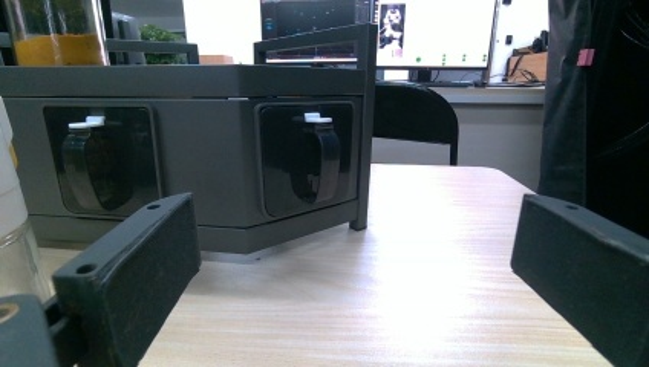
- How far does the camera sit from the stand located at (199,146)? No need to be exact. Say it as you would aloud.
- Two hundred fifteen millimetres.
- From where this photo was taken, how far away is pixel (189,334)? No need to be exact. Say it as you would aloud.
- One hundred seventy-one millimetres.
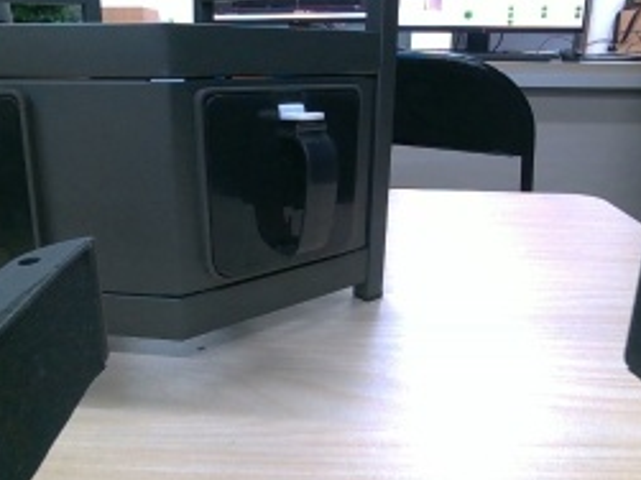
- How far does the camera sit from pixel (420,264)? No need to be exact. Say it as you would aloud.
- Three hundred sixty-eight millimetres.
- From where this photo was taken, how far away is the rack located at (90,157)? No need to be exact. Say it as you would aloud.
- Two hundred fourteen millimetres.
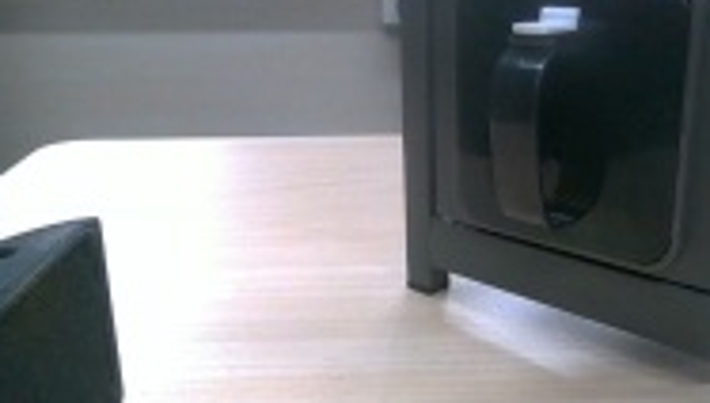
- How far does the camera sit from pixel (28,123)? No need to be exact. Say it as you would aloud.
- One thousand six hundred fifteen millimetres.
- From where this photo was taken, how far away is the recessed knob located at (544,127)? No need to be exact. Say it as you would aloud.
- Two hundred sixteen millimetres.
